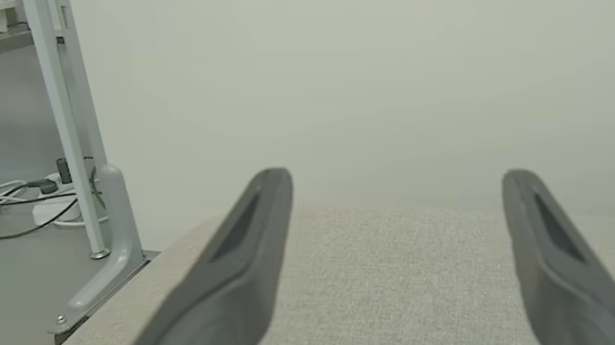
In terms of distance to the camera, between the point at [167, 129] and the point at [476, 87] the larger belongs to the point at [167, 129].
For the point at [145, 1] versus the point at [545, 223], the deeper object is the point at [145, 1].
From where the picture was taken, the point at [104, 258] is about 45.2 inches away.
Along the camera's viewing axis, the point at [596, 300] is 2.7 inches out.
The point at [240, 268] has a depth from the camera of 3.2 inches.
